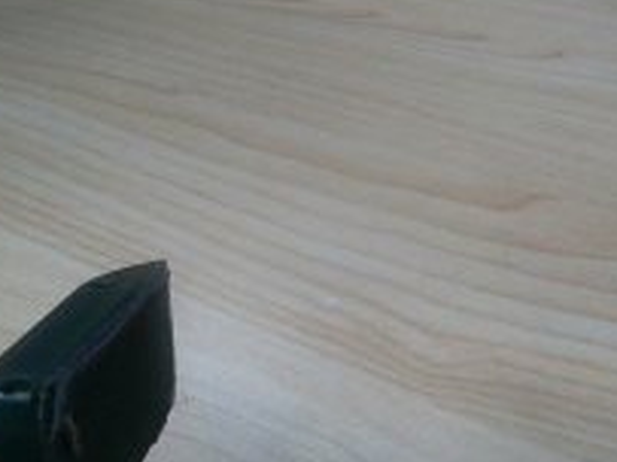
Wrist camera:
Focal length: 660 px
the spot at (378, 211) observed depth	0.195 m
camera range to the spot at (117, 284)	0.092 m
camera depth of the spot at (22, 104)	0.244 m
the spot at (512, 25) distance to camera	0.288 m
